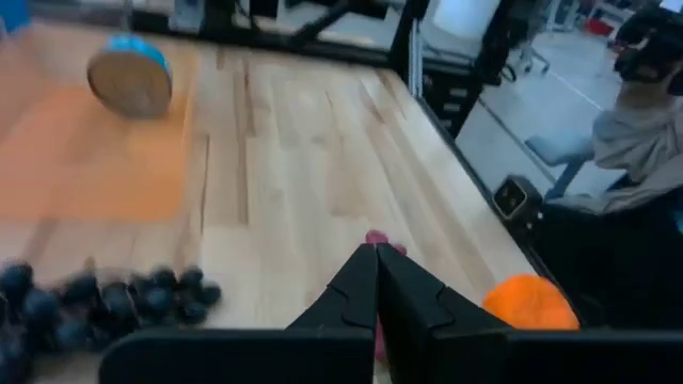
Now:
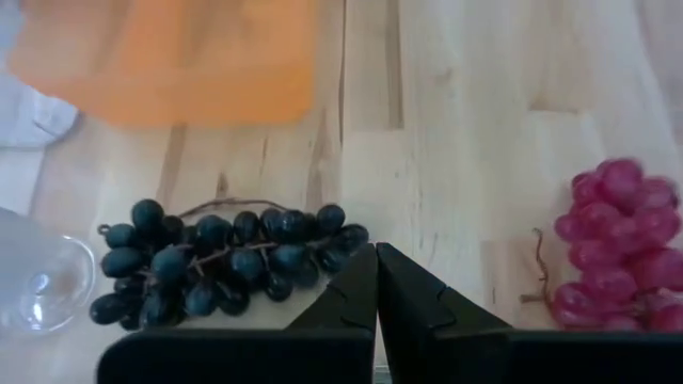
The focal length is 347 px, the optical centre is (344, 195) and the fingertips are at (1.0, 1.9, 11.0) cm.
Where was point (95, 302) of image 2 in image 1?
out of view
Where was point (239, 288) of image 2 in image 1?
[108, 326]
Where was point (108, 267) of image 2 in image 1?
out of view
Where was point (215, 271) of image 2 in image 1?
[86, 313]
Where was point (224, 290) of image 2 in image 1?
[93, 329]
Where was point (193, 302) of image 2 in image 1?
[66, 331]
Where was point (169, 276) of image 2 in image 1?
[42, 312]
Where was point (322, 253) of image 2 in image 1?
[183, 303]
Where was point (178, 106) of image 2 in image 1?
[57, 202]
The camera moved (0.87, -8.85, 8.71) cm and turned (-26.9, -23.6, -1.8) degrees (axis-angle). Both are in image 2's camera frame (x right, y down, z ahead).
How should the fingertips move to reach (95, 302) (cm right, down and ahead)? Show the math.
In image 1: out of view, so can't triangulate
Depth by eye ~ 18.8 cm
Right of the camera ~ -13.7 cm
Down from the camera ~ 5.9 cm
Offset = (right, down, depth) - fingertips = (-13.7, 5.9, 18.8) - (1.0, 1.9, 11.0) = (-14.7, 4.0, 7.8) cm
If I closed now, would that point be between the fingertips? no
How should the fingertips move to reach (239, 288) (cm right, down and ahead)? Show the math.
In image 1: (108, 326)
Lens distortion: small
Without the rotation = (108, 326) rotated by (26.9, 23.6, 1.8) degrees = (286, 145)
Parallax in y = 145 - 288 = -143 px
Pixels from centre = 145 - 195 = -50 px
Depth = (focal length * move down - pixels from centre * move ahead) / parallax = (347 * (-8.85) - (-50) * 8.71) / (-143) = (-3070.95 - (-435.5)) / (-143) = -2635.45 / (-143) = 18.4 cm
Right of the camera = (x - centre x) * depth / focal length = (239 - 344) * 18.4 / 347 = -5.6 cm
Down from the camera = (y - centre y) * depth / focal length = (288 - 195) * 18.4 / 347 = 4.9 cm
Offset = (right, down, depth) - fingertips = (-5.6, 4.9, 18.4) - (1.0, 1.9, 11.0) = (-6.6, 3.0, 7.4) cm
If I closed now, would that point be between the fingertips? no
